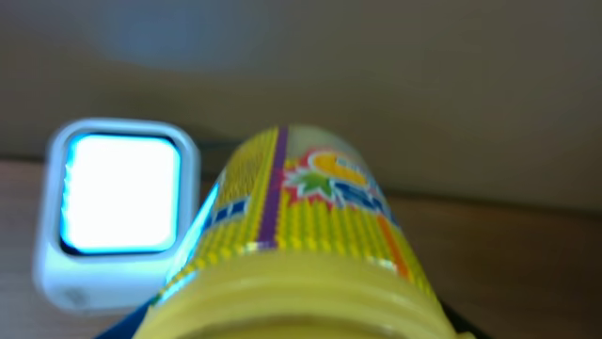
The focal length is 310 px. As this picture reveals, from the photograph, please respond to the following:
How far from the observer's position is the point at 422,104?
250 mm

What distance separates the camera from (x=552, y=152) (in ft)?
1.037

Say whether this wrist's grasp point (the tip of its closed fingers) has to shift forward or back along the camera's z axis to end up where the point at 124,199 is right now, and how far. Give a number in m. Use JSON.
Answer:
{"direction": "forward", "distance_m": 0.109}

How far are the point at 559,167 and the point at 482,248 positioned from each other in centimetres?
12.6

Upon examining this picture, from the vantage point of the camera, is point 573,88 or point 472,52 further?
point 573,88

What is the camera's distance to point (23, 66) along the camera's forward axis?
20.4 cm

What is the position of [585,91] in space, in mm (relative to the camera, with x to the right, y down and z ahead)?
(231, -62, 243)

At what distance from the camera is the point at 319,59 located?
210mm

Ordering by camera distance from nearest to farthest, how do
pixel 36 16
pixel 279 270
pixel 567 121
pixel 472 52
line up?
pixel 279 270, pixel 36 16, pixel 472 52, pixel 567 121

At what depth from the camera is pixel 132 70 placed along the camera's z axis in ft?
0.691

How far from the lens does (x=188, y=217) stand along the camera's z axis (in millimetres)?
213

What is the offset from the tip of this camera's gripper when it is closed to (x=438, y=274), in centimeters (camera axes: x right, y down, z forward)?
(14.8, 7.6, 22.3)

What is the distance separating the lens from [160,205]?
0.209 m

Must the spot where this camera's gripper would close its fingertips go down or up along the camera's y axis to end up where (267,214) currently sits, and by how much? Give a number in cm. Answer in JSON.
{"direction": "up", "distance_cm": 2.5}

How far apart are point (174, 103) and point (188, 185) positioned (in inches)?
2.73

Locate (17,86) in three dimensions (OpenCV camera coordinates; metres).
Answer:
(-0.202, -0.059, 0.217)

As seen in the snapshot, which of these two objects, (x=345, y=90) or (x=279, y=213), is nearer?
(x=279, y=213)

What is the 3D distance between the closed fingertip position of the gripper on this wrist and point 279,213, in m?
0.038

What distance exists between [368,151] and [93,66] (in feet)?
0.777

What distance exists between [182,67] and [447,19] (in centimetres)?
17.5

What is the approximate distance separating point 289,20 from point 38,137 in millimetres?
245

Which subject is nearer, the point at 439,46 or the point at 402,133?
the point at 439,46

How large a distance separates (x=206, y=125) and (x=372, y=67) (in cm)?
14.5

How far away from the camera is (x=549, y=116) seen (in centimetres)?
26.7

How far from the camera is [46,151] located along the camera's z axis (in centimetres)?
27.7

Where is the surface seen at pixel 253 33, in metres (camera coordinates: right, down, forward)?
(-0.028, -0.085, 0.191)

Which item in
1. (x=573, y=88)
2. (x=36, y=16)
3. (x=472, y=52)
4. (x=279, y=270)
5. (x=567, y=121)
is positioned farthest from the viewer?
(x=567, y=121)
